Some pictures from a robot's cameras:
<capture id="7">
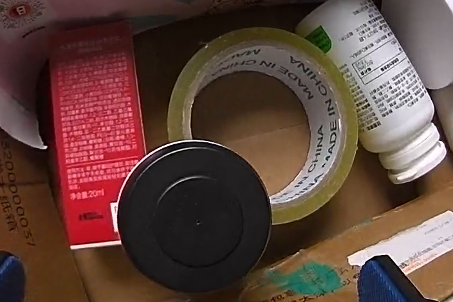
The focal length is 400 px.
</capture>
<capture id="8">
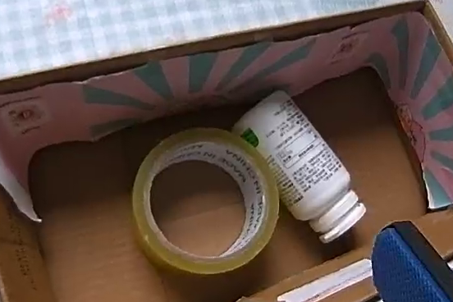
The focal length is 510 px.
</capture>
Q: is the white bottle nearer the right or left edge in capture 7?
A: Right
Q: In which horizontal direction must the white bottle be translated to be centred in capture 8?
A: Left
